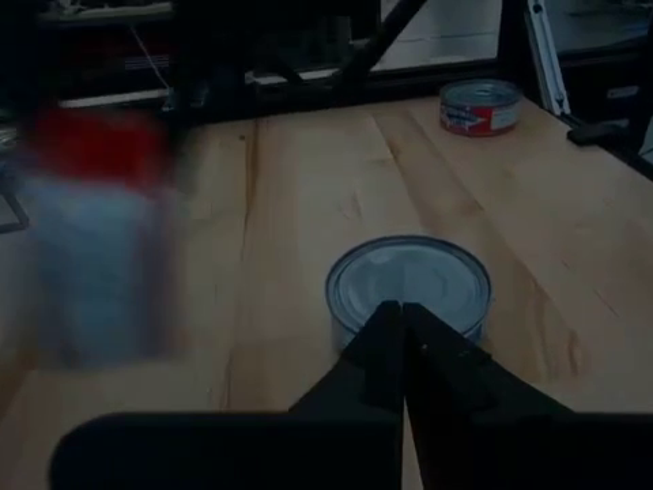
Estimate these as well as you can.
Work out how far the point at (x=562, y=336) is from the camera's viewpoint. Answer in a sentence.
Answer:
The camera is 229 mm from the point at (x=562, y=336).
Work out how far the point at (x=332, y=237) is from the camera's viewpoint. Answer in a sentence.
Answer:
The camera is 331 mm from the point at (x=332, y=237).
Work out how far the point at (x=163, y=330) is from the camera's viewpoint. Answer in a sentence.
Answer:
The camera is 272 mm from the point at (x=163, y=330).
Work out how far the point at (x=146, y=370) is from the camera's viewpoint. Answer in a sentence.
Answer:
The camera is 248 mm from the point at (x=146, y=370).
